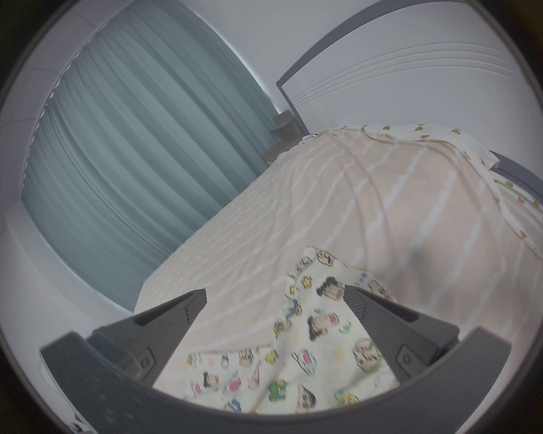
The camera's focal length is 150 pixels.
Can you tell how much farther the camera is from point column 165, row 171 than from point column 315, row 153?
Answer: 543 mm
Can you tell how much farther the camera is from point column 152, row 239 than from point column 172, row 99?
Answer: 411 mm
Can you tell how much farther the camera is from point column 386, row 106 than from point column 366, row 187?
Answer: 89 mm
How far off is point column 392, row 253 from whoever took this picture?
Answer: 183 mm
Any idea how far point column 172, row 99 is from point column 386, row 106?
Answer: 1365 mm
